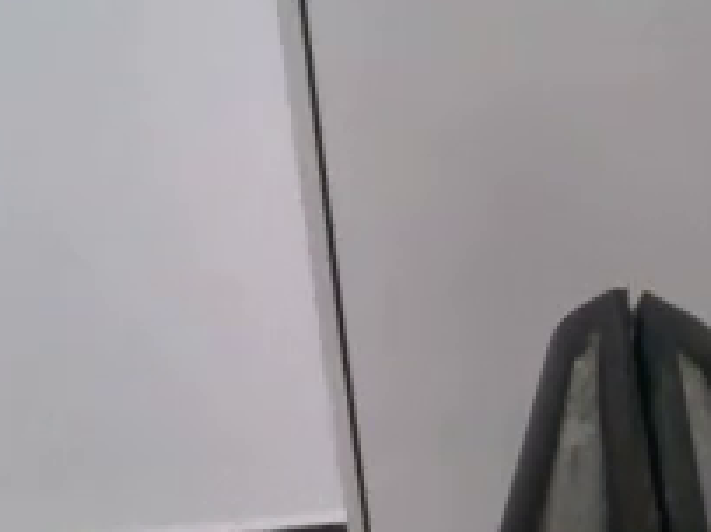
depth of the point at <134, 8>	677mm.
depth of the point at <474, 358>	512mm.
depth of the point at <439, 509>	568mm.
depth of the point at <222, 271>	781mm.
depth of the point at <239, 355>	824mm.
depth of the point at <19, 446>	863mm.
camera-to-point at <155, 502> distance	903mm.
